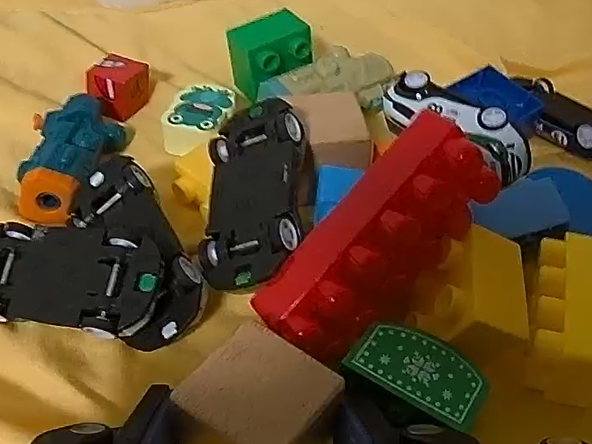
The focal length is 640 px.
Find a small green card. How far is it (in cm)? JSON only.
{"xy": [418, 364], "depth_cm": 15.2}
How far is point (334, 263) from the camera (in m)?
0.160
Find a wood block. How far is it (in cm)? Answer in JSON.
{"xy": [260, 392], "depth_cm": 13.6}
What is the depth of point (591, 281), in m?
0.165
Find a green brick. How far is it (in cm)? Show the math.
Location: (269, 52)
Edge pixels: (231, 71), (306, 22)
Size in pixels = sqrt((306 - 231)**2 + (71 - 22)**2) = 90 px
Real size ~ 3.8 cm
Distance = focal length * real size / size in pixels = 640 * 3.8 / 90 = 27.0 cm
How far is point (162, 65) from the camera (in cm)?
29.1
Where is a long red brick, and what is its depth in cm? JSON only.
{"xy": [375, 240], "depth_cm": 16.1}
